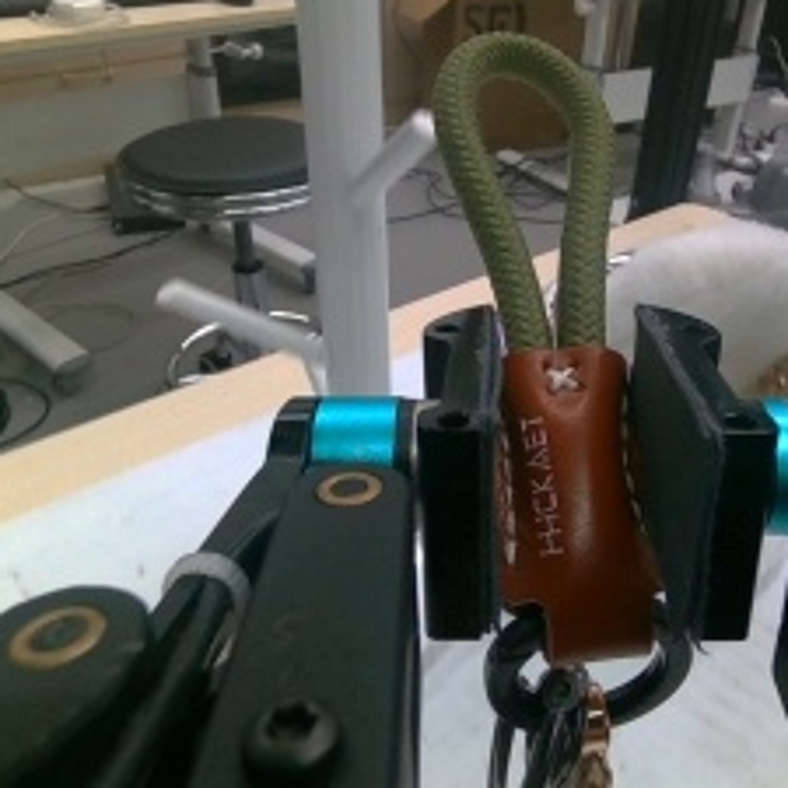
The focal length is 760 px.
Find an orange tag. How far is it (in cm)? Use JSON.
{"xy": [576, 555], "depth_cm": 9.1}
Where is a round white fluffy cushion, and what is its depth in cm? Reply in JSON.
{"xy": [730, 271], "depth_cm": 26.6}
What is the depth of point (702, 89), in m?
1.35
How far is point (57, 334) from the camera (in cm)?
146.8
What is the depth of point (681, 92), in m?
1.34
